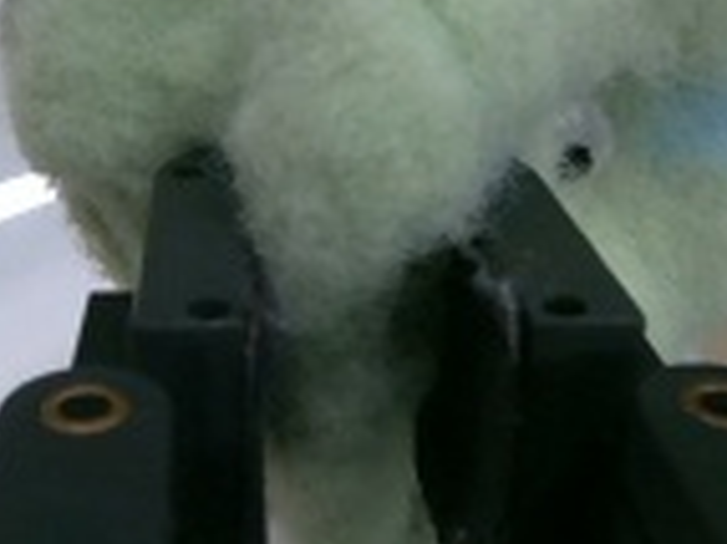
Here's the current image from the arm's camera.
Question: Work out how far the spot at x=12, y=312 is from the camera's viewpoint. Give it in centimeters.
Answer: I'd say 23.0 cm.

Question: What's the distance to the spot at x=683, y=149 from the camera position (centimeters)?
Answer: The depth is 9.8 cm.

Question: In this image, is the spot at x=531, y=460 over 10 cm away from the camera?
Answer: Nope.

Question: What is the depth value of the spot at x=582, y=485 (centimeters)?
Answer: It's roughly 7.6 cm from the lens.

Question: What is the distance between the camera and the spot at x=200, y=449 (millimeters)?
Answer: Estimated at 74 mm.

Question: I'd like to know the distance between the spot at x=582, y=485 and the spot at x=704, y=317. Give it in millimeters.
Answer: About 33 mm.

